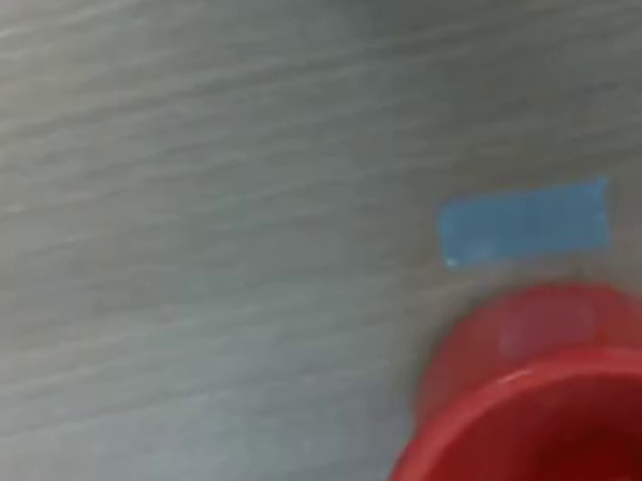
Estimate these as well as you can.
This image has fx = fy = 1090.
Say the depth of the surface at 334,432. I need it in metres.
It's about 0.305 metres away.
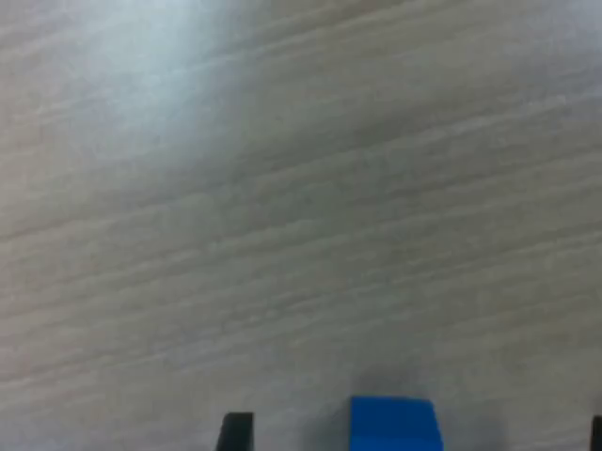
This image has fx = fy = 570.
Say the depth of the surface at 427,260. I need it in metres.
It's about 0.175 metres away.
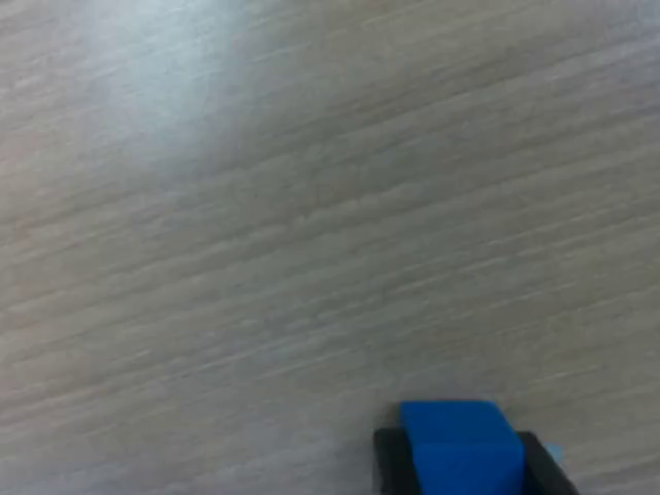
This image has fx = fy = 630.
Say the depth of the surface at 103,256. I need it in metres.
It's about 0.169 metres away.
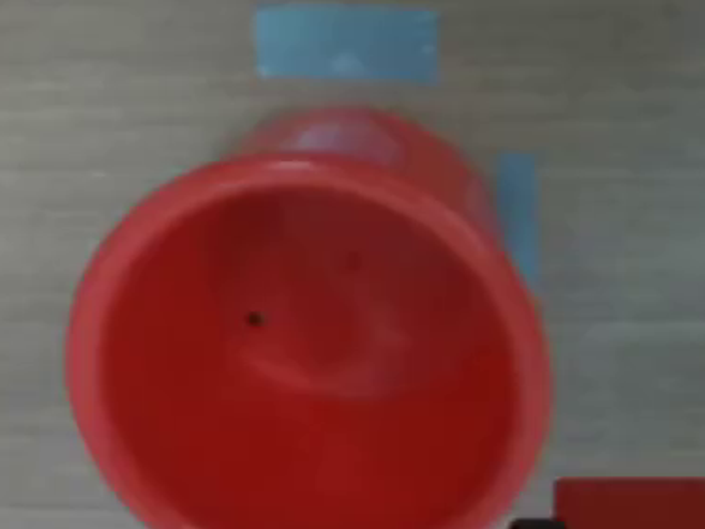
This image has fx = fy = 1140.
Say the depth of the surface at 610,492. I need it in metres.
It's about 0.161 metres away.
